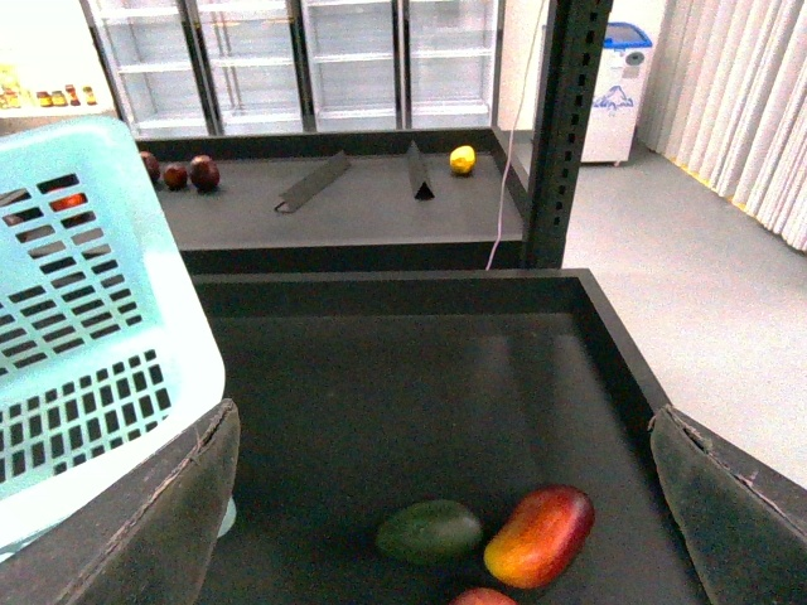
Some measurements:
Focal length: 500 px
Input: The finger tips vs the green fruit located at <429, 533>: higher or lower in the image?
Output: The finger tips are higher in the image.
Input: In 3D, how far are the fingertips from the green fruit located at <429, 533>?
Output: Estimated at 16 inches.
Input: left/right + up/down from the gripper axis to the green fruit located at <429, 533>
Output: You'd move 1 inch right and 13 inches down.
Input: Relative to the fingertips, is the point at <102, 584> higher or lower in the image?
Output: The point at <102, 584> is lower in the image.
